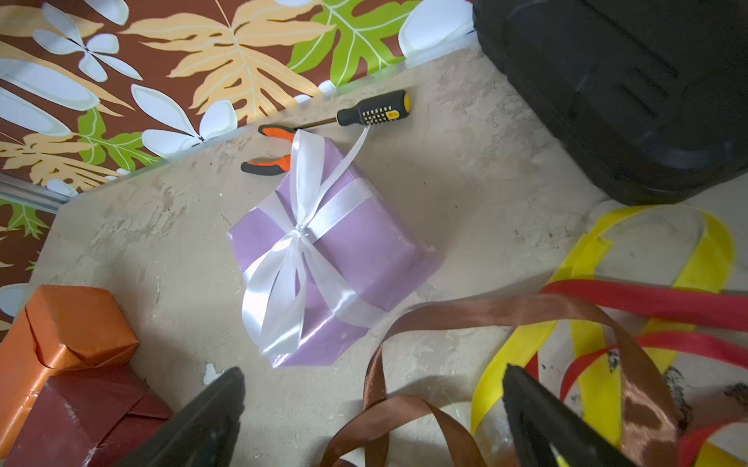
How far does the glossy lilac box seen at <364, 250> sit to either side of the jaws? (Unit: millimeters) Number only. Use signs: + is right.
-7
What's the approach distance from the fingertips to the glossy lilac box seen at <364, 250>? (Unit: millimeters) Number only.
99
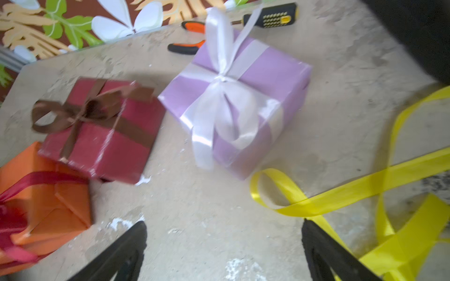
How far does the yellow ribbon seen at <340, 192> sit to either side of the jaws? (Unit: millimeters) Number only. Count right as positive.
136
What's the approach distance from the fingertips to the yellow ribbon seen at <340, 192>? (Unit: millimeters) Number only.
78
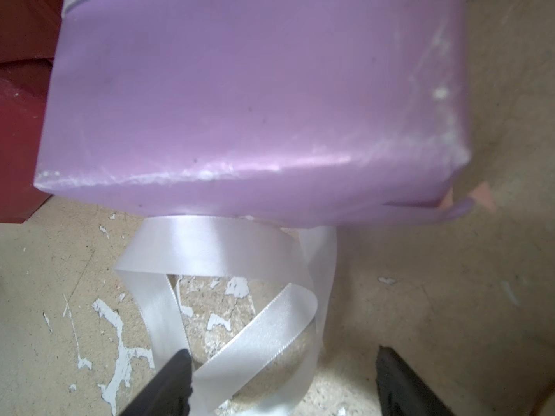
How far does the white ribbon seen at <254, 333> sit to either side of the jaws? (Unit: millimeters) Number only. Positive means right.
-15
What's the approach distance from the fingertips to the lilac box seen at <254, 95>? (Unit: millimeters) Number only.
10
